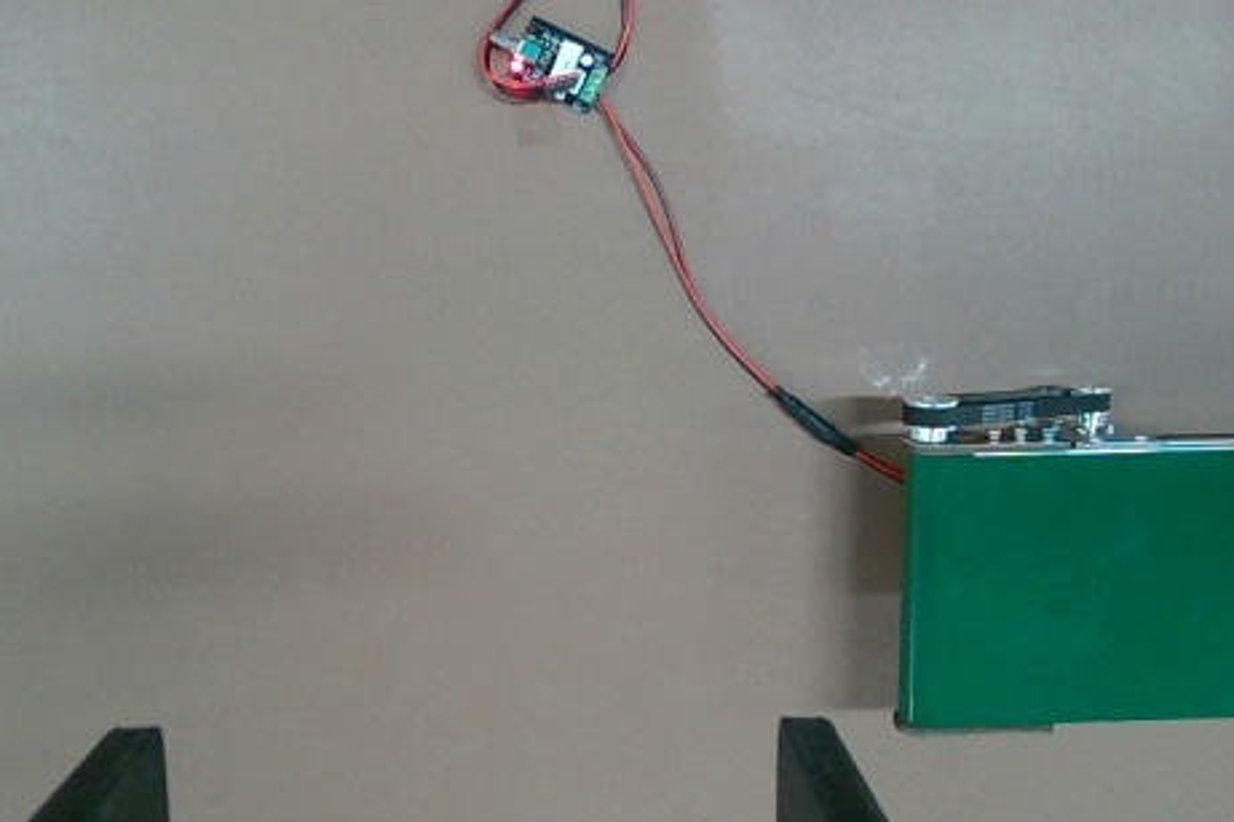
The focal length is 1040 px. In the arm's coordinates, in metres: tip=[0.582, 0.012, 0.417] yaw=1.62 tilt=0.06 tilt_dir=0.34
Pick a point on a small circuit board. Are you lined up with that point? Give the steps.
Small circuit board: at (555, 54)
Going straight down, the gripper lands at: (513, 356)
Gap right in the picture ≈ 0.027 m
Gap up in the picture ≈ 0.164 m
Picture right, in the arm's axes = (cos(yaw), sin(yaw)) = (cos(1.62), sin(1.62)) = (-0.049, 0.999)
Picture up, in the arm's axes = (-sin(yaw), cos(yaw)) = (-0.999, -0.049)
Move = gap right × picture right + gap up × picture up = 0.027 × (-0.049, 0.999) + 0.164 × (-0.999, -0.049) = (-0.165, 0.019) m
Target = tip + move = (0.582, 0.012) + (-0.165, 0.019) = (0.417, 0.031) m
Distance to move = √((-0.165)² + 0.019²) = 0.166 m
Lined up (within 0.02 m)? 0.166 ≥ 0.02, so no
